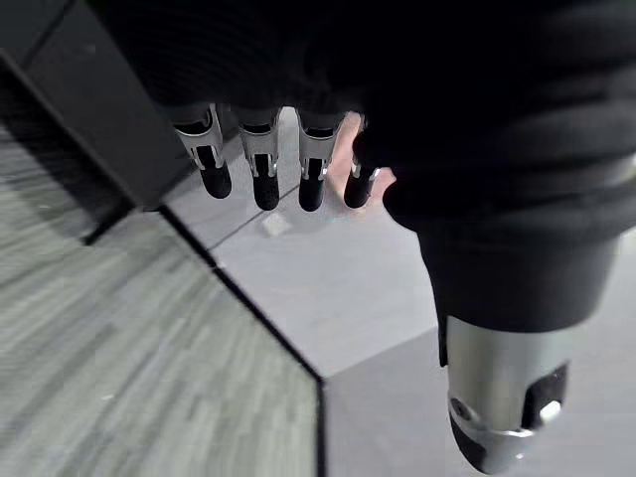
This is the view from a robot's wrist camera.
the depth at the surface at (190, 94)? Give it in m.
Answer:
0.090 m
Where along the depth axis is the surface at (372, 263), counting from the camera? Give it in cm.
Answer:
125.3 cm
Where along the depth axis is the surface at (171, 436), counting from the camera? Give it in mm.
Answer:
707 mm
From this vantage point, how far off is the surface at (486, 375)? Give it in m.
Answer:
0.074 m
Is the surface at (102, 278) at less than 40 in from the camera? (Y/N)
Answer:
Y
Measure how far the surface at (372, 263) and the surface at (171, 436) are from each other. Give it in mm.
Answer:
865 mm
